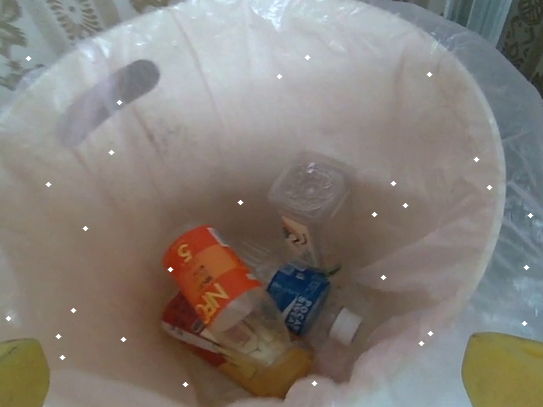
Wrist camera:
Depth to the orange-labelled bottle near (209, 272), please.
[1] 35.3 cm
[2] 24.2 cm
[1] 35.3 cm
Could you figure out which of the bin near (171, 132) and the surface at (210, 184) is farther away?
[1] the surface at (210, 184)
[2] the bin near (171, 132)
[1] the surface at (210, 184)
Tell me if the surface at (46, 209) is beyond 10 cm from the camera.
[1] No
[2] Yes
[2] Yes
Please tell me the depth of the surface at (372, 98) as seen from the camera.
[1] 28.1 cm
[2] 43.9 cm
[1] 28.1 cm
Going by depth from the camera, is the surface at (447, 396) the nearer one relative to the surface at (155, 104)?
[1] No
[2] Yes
[2] Yes
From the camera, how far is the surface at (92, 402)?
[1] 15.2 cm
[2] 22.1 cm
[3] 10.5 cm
[1] 15.2 cm
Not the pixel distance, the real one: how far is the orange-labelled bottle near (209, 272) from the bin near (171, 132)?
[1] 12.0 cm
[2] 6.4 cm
[1] 12.0 cm
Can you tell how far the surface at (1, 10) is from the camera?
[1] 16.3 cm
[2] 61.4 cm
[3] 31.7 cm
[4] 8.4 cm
[3] 31.7 cm
